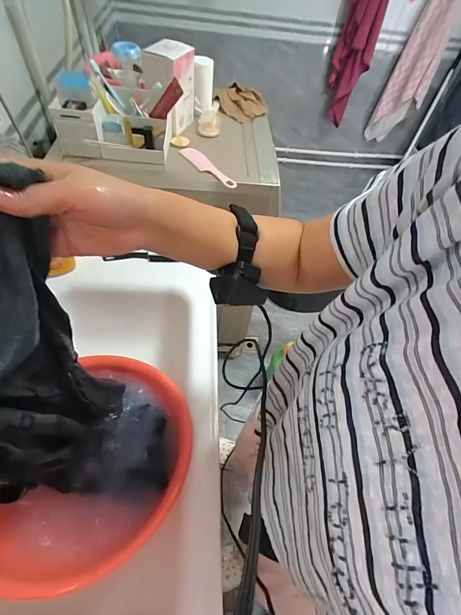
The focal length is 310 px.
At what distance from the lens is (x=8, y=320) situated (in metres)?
0.227

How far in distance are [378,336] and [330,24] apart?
189.8 centimetres

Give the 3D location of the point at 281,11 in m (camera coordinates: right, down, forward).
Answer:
(0.216, -1.243, 1.307)

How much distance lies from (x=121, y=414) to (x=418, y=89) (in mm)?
2290

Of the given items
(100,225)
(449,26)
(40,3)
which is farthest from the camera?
(449,26)

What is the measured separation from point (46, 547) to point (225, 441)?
36.89 inches

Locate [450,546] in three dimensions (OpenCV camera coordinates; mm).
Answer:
(107, 116, 152)

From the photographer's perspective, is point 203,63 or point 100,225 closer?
point 100,225

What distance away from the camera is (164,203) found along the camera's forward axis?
274mm

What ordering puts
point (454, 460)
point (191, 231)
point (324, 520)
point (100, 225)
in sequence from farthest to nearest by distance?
point (191, 231), point (100, 225), point (324, 520), point (454, 460)

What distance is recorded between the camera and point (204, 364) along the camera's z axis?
585 mm

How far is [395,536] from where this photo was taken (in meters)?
0.171

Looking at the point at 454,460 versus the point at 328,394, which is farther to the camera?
the point at 328,394

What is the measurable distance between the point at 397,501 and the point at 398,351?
0.086m

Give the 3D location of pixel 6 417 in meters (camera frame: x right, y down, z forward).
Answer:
(-0.194, 0.095, 0.269)

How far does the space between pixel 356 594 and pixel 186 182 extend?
80.7cm

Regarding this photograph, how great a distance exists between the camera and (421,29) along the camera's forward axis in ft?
5.157

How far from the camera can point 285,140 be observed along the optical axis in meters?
1.977

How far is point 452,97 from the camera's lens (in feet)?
6.324

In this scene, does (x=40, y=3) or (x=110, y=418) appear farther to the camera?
(x=40, y=3)

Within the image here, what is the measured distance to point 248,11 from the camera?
1304 millimetres

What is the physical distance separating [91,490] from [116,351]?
1.053 feet

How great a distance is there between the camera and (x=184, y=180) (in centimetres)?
79.5
